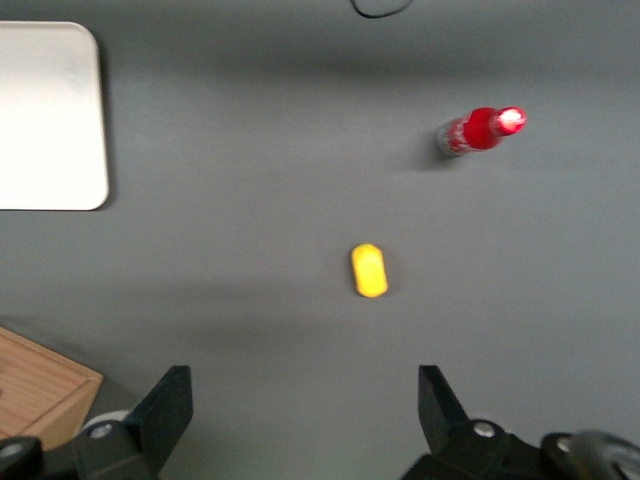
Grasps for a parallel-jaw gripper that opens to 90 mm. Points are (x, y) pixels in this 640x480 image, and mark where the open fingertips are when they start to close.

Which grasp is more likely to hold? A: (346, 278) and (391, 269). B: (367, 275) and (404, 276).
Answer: A

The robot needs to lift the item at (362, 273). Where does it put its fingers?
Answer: [[347, 272], [387, 264]]

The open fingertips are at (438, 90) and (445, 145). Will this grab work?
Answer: No

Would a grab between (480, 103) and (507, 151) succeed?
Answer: Yes

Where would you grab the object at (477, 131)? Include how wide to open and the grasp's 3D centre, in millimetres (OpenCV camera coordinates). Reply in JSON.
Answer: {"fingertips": [[488, 104], [499, 147]], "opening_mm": 49, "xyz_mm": [185, -125, 418]}

